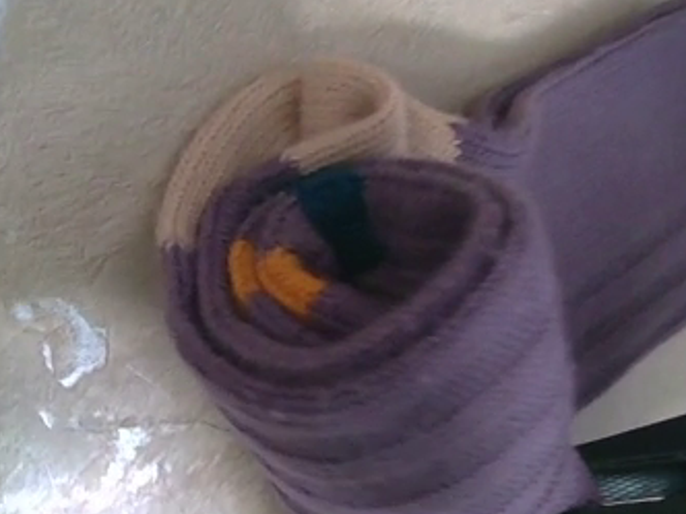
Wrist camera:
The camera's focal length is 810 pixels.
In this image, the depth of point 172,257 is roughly 11.4 cm.
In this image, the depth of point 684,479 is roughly 14.9 cm.
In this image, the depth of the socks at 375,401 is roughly 9.9 cm.
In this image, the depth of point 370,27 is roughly 13.2 cm.
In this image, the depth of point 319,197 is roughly 11.4 cm.
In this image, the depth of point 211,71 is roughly 11.5 cm.
